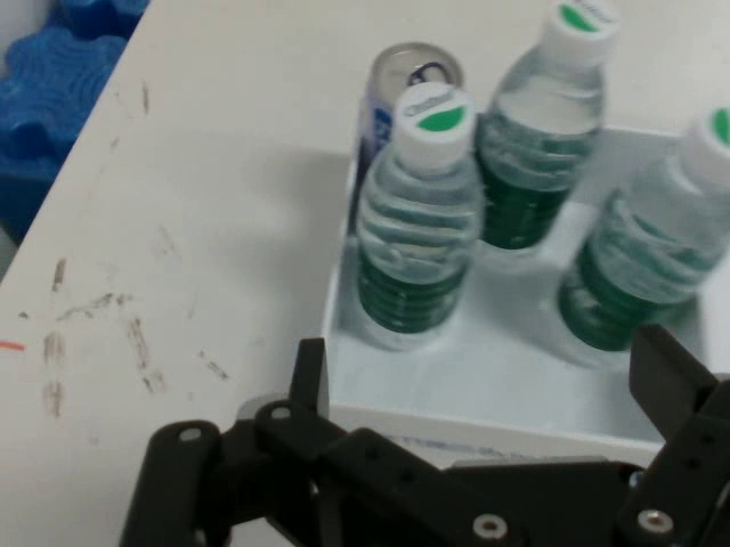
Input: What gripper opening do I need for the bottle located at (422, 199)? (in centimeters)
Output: around 5.7 centimeters
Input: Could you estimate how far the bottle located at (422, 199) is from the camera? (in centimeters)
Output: around 29.7 centimeters
